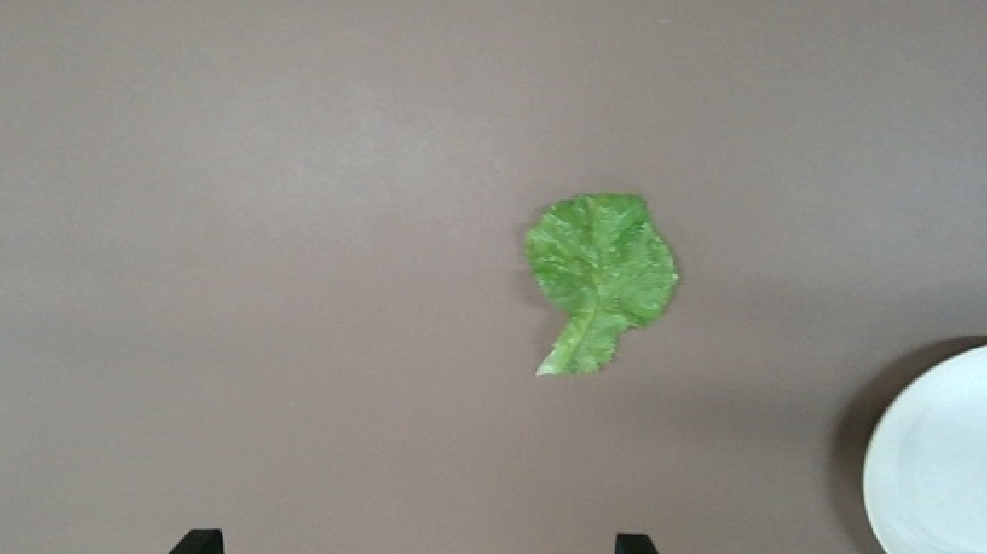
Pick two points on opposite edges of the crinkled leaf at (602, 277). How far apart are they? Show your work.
Physical size: about 14.1 cm
Endpoints: (594, 195), (611, 358)
Size in the image = sqrt((611 - 594)^2 + (358 - 195)^2) = 164 px
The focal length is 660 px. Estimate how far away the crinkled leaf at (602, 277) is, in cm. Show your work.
Depth = focal length * physical size / size in the image = 660 * 14.1 / 164 = 56.7 cm
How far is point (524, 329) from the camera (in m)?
0.59
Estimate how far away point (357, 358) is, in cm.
62.2
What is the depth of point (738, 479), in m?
0.58
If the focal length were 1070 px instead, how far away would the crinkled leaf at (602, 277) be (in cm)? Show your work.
Depth = focal length * physical size / size in the image = 1070 * 14.1 / 164 = 92.0 cm
